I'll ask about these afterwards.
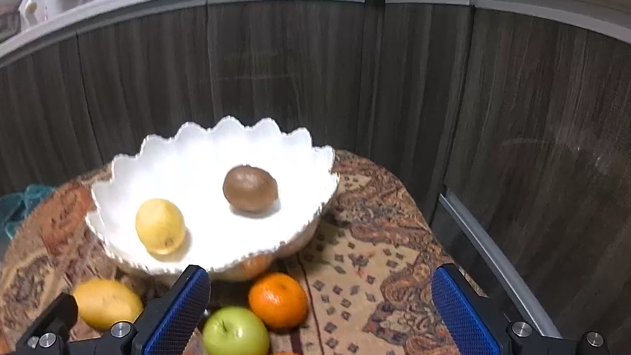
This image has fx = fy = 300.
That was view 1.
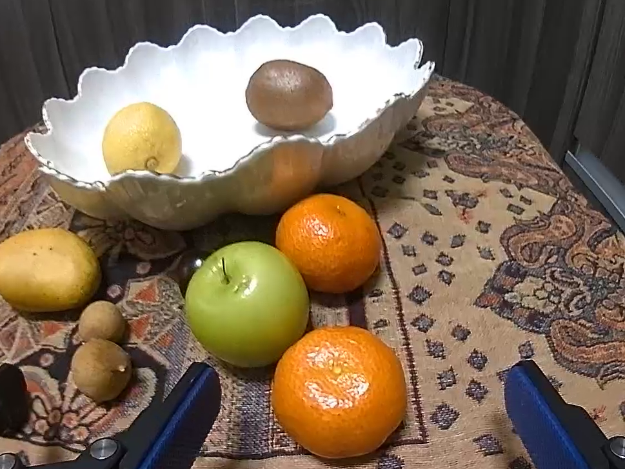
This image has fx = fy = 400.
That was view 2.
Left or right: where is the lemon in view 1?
Left.
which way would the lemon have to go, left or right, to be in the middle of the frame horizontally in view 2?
Right.
